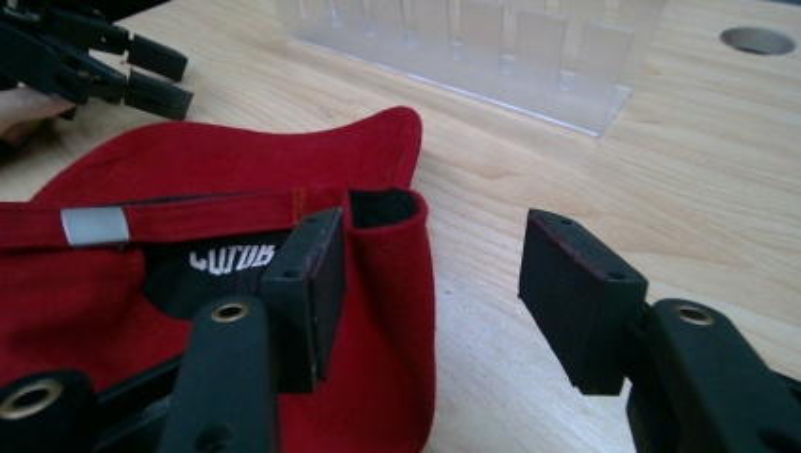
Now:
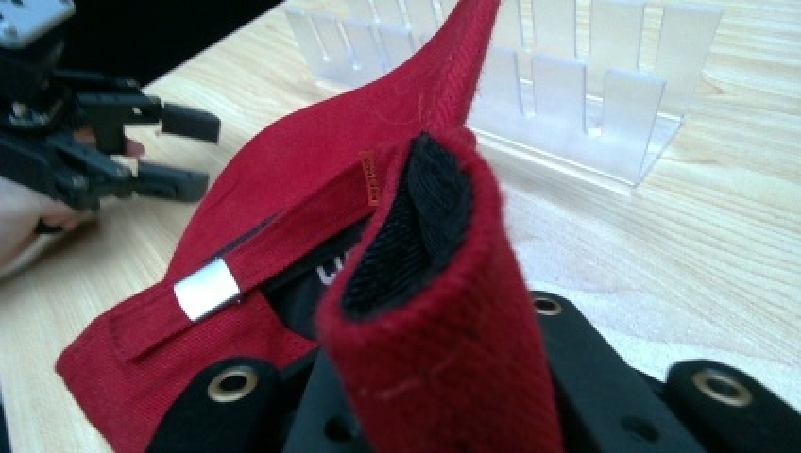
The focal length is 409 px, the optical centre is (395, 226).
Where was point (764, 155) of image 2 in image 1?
[695, 119]
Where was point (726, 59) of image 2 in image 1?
[660, 51]
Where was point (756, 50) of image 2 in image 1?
[681, 46]
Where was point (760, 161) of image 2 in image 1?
[693, 123]
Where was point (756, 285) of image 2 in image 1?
[700, 210]
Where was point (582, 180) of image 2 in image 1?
[552, 131]
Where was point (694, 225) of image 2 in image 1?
[648, 167]
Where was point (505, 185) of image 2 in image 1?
[483, 134]
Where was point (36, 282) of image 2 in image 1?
out of view
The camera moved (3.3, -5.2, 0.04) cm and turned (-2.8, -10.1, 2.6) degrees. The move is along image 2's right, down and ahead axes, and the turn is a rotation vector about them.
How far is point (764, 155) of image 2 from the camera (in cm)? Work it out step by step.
Same point in image 1: (695, 119)
Lens distortion: small
Without the rotation = (695, 119) rotated by (2.8, 10.1, -2.6) degrees = (824, 59)
Shift in y = 59 − 155 = -96 px
Pixels from centre = 59 − 226 = -167 px
Depth = (focal length × move down − pixels from centre × move ahead) / shift = (409 × (-5.2) − (-167) × 0.04) / (-96) = (-2126.8 − (-6.68)) / (-96) = -2120.12 / (-96) = 22.1 cm
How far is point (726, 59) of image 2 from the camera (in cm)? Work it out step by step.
Same point in image 1: (660, 51)
Lens distortion: small
Without the rotation = (660, 51) rotated by (2.8, 10.1, -2.6) degrees = (775, -17)
Shift in y = -17 − 59 = -76 px
Pixels from centre = -17 − 226 = -243 px
Depth = (focal length × move down − pixels from centre × move ahead) / shift = (409 × (-5.2) − (-243) × 0.04) / (-76) = (-2126.8 − (-9.72)) / (-76) = -2117.08 / (-76) = 27.9 cm
